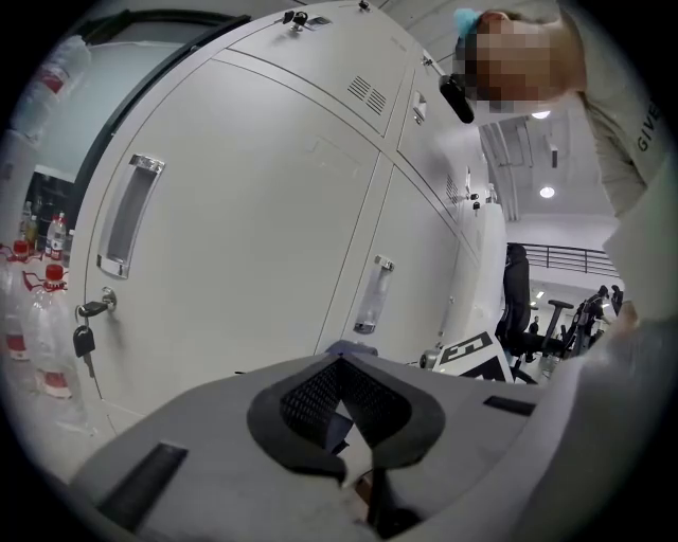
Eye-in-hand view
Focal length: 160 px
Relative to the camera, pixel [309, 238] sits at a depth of 160 mm.
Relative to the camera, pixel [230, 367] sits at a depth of 127 mm.
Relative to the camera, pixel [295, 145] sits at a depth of 137 mm.
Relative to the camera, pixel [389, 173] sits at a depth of 209 mm.
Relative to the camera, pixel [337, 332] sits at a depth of 193 mm.
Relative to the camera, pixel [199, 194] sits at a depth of 100 mm.
